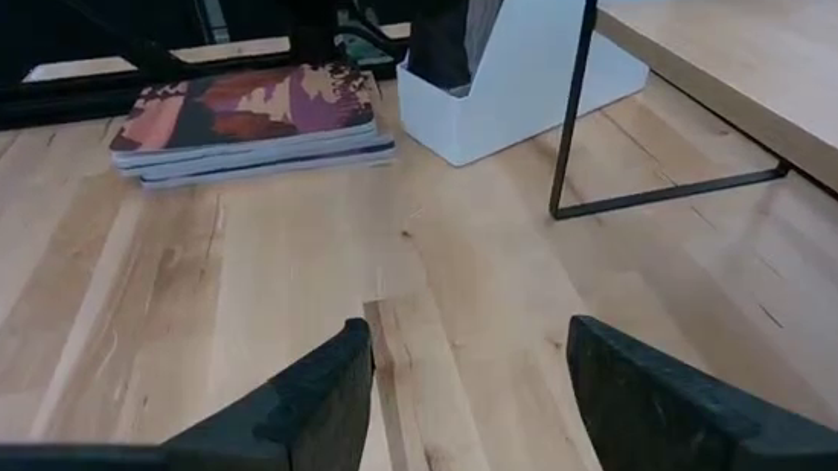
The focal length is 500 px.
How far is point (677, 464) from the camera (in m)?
0.068
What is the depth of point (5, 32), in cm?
63.8
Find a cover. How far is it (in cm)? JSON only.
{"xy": [247, 105], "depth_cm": 45.4}
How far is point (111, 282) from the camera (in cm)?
33.0
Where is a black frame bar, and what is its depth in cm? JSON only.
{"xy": [677, 192], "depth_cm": 38.0}
